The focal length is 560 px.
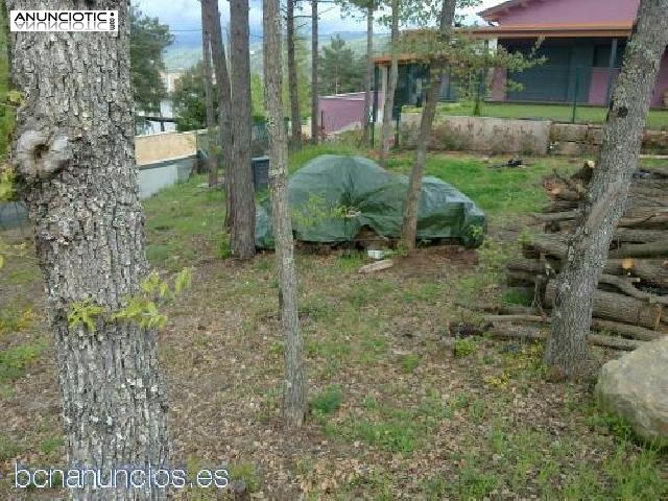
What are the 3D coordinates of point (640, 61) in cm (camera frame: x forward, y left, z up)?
(453, -245, 152)

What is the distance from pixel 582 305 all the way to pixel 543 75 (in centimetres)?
1609

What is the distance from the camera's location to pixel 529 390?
17.4ft

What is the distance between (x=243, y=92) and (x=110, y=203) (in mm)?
6907

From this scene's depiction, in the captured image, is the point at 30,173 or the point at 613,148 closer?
the point at 30,173

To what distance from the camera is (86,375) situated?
92.4 inches

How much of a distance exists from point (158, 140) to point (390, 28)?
2033 centimetres

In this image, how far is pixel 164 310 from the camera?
304 inches

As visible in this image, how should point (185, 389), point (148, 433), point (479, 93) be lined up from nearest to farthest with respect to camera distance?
point (148, 433) < point (185, 389) < point (479, 93)

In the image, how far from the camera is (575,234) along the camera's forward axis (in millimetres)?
5121

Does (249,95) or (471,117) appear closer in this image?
(249,95)

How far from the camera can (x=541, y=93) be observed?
19172mm

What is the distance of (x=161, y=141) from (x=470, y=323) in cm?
2500

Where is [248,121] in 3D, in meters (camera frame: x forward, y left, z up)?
(8.89, 1.34, 2.03)

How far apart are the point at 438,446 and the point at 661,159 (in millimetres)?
11212

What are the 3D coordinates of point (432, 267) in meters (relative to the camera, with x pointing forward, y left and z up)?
(8.52, -1.49, -0.26)

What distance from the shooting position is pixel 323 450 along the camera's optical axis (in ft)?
15.4

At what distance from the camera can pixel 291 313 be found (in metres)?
4.81

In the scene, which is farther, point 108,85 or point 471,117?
point 471,117

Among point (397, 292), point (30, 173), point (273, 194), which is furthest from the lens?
point (397, 292)

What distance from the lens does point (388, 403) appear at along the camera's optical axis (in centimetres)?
527

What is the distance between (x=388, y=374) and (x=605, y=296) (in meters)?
2.48

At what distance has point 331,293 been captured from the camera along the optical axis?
25.7 ft
